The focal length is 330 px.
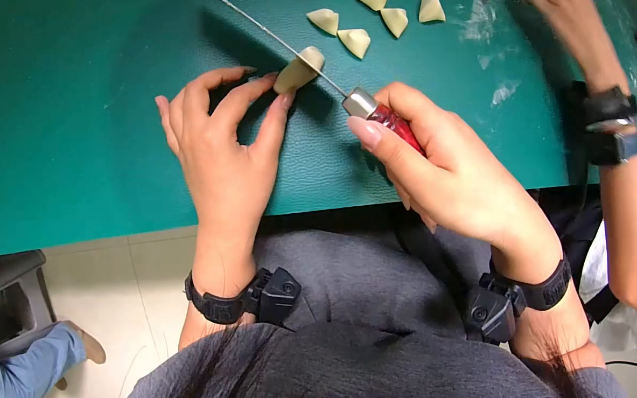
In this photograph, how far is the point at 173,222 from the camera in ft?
0.938

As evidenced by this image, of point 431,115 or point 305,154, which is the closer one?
point 431,115

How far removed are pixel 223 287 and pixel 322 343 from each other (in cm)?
10.1

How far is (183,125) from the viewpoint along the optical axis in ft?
0.789

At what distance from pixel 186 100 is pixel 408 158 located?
0.170 m

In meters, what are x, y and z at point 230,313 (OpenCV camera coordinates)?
(-0.080, 0.104, 0.282)

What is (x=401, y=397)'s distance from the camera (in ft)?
0.596

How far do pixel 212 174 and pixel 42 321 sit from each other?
4.179 ft

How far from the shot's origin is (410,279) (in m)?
0.329

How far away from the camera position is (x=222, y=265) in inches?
10.40

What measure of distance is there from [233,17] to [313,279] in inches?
11.23

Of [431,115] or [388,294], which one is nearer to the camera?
[431,115]

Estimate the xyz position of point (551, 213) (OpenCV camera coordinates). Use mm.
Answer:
(397, 14, 465)

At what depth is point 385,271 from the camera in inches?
13.24

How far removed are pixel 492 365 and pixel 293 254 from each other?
251mm

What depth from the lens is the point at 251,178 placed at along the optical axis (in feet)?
0.810

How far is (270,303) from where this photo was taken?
0.286m

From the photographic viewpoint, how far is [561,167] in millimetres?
299

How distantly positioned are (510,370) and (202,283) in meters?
0.259

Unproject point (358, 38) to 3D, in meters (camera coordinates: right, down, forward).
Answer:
(0.036, -0.141, 0.265)
